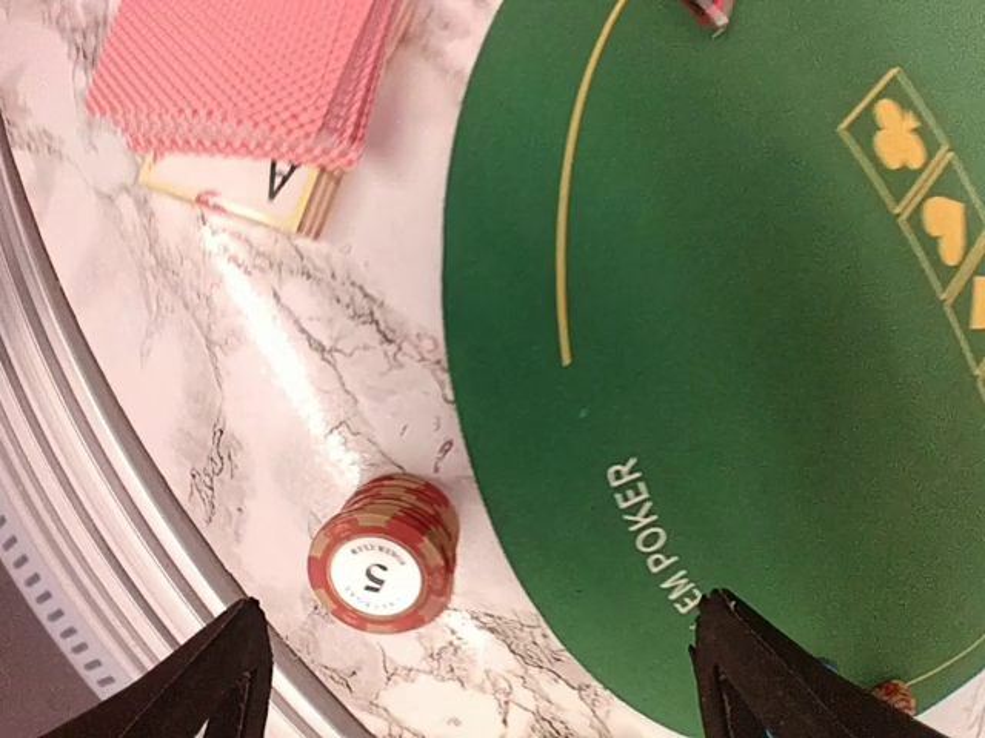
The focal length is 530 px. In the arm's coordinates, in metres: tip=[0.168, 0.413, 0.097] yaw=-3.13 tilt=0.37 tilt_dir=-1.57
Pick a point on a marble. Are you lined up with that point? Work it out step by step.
Marble: at (274, 365)
Spot straight below the gripper: (482, 499)
Error right in the picture ≈ -0.069 m
Error up in the picture ≈ 0.046 m
Picture right, in the arm's axes = (cos(yaw), sin(yaw)) = (cos(-3.13), sin(-3.13)) = (-1.000, -0.012)
Picture up, in the arm's axes = (-sin(yaw), cos(yaw)) = (0.012, -1.000)
Move = error right · picture right + error up · picture up = -0.069 · (-1.000, -0.012) + 0.046 · (0.012, -1.000) = (0.070, -0.045) m
Goal = tip + move = (0.168, 0.413) + (0.070, -0.045) = (0.238, 0.368) m
Length of the move = √(0.070² + (-0.045)²) = 0.083 m
Lined up (within 0.02 m)? 0.083 ≥ 0.02, so no
